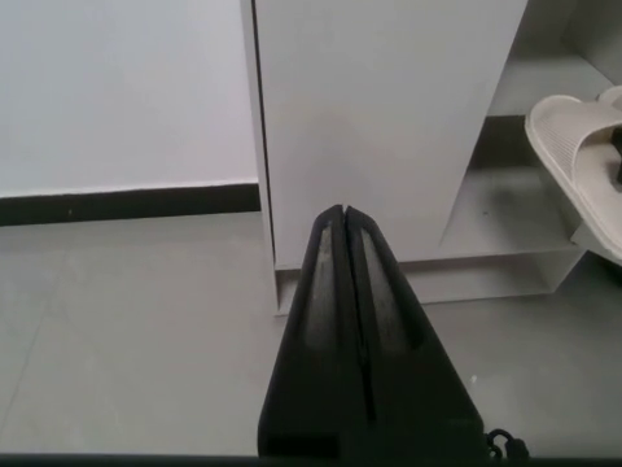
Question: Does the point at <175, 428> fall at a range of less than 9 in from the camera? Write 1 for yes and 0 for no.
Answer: 0

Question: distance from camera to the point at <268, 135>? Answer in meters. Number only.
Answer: 0.423

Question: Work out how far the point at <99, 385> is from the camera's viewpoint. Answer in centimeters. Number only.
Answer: 60.9

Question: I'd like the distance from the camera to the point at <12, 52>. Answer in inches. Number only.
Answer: 22.5

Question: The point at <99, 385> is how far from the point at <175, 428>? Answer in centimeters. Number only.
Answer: 13.7

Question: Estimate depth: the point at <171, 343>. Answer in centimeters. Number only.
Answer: 65.2

